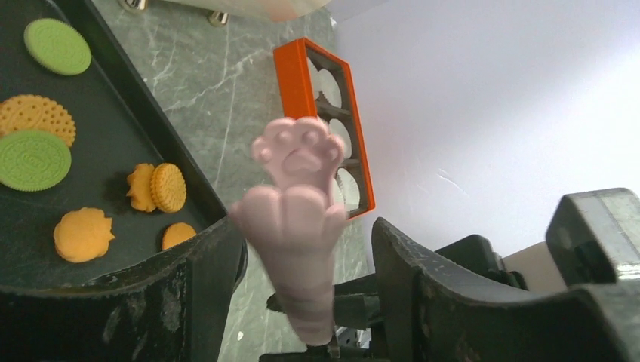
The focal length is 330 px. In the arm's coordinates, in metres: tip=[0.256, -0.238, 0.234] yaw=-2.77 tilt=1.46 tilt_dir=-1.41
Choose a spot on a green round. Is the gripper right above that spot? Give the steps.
Green round: pixel (34, 152)
Going straight down, the gripper lands at: (70, 261)
Gap right in the image: about -0.048 m
Gap up in the image: about 0.066 m
Image right, in the arm's axes = (cos(yaw), sin(yaw)) = (cos(-2.77), sin(-2.77)) = (-0.932, -0.363)
Image up, in the arm's axes = (-sin(yaw), cos(yaw)) = (0.363, -0.932)
Move = gap right * image right + gap up * image up = -0.048 * (-0.932, -0.363) + 0.066 * (0.363, -0.932) = (0.069, -0.044) m
Target = tip + move = (0.256, -0.238) + (0.069, -0.044) = (0.325, -0.282) m
Length of the move = sqrt(0.069^2 + (-0.044)^2) = 0.082 m
Lined up (within 0.02 m)? 0.082 >= 0.02, so no
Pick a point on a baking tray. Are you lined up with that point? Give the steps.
Baking tray: pixel (127, 136)
Going straight down, the gripper lands at: (70, 261)
Gap right in the image: about 0.016 m
Gap up in the image: about 0.123 m
Image right, in the arm's axes = (cos(yaw), sin(yaw)) = (cos(-2.77), sin(-2.77)) = (-0.932, -0.363)
Image up, in the arm's axes = (-sin(yaw), cos(yaw)) = (0.363, -0.932)
Move = gap right * image right + gap up * image up = 0.016 * (-0.932, -0.363) + 0.123 * (0.363, -0.932) = (0.030, -0.120) m
Target = tip + move = (0.256, -0.238) + (0.030, -0.120) = (0.286, -0.358) m
Length of the move = sqrt(0.030^2 + (-0.120)^2) = 0.124 m
Lined up (within 0.02 m)? 0.124 >= 0.02, so no
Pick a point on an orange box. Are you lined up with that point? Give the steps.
Orange box: pixel (309, 101)
Going straight down, the gripper lands at: (70, 261)
Gap right in the image: about 0.236 m
Gap up in the image: about 0.299 m
Image right, in the arm's axes = (cos(yaw), sin(yaw)) = (cos(-2.77), sin(-2.77)) = (-0.932, -0.363)
Image up, in the arm's axes = (-sin(yaw), cos(yaw)) = (0.363, -0.932)
Move = gap right * image right + gap up * image up = 0.236 * (-0.932, -0.363) + 0.299 * (0.363, -0.932) = (-0.111, -0.364) m
Target = tip + move = (0.256, -0.238) + (-0.111, -0.364) = (0.145, -0.602) m
Length of the move = sqrt((-0.111)^2 + (-0.364)^2) = 0.381 m
Lined up (within 0.02 m)? 0.381 >= 0.02, so no
